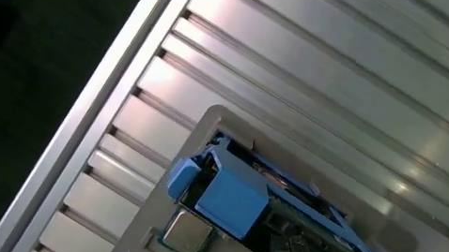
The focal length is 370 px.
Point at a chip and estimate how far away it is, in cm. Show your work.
Location: (186, 234)
Edges: (170, 224), (204, 245)
Size in the image = sqrt((204 - 170)^2 + (245 - 224)^2) = 40 px
Physical size: about 3.3 cm
Depth = focal length * physical size / size in the image = 370 * 3.3 / 40 = 30.5 cm
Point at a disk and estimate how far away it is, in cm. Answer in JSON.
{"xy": [233, 200], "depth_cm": 16.4}
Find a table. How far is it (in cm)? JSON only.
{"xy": [388, 53], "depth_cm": 32.5}
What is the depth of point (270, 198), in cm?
18.4
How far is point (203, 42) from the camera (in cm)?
32.2
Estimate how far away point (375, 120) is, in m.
0.325
